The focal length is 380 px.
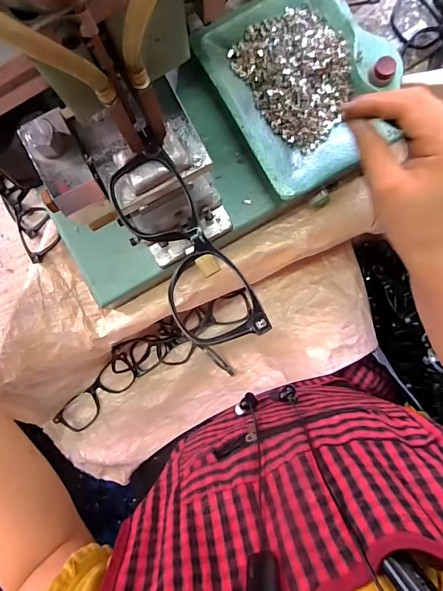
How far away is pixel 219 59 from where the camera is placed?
0.36m

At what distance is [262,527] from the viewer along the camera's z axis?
0.26 m

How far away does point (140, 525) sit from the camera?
0.29m

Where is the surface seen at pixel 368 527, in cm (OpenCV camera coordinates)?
(8.1, 12.8, 21.3)

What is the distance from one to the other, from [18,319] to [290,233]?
311 mm

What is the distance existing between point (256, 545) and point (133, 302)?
259mm

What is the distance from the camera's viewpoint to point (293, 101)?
35.7cm

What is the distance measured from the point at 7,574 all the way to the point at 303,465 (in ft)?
0.94

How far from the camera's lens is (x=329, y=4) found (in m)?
0.36

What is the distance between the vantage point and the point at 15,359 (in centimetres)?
40.0

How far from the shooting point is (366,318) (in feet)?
1.69

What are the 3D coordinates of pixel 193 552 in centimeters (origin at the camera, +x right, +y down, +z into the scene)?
(-1.8, 16.7, 24.9)

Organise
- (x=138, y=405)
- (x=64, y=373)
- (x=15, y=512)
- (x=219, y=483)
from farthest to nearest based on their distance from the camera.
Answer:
1. (x=138, y=405)
2. (x=64, y=373)
3. (x=15, y=512)
4. (x=219, y=483)

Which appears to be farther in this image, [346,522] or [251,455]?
[251,455]

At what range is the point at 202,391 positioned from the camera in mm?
511

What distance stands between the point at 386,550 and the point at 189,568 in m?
0.12

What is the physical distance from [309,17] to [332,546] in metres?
0.44

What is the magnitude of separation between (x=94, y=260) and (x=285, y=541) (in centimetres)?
28.2

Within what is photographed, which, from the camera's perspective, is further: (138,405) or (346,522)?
(138,405)

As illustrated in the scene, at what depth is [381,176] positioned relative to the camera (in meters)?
0.27

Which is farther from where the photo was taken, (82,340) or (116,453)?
(116,453)

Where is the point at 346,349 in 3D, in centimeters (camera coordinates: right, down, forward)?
(16.2, 7.0, 49.4)

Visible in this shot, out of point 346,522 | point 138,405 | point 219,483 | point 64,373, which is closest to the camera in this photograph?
point 346,522
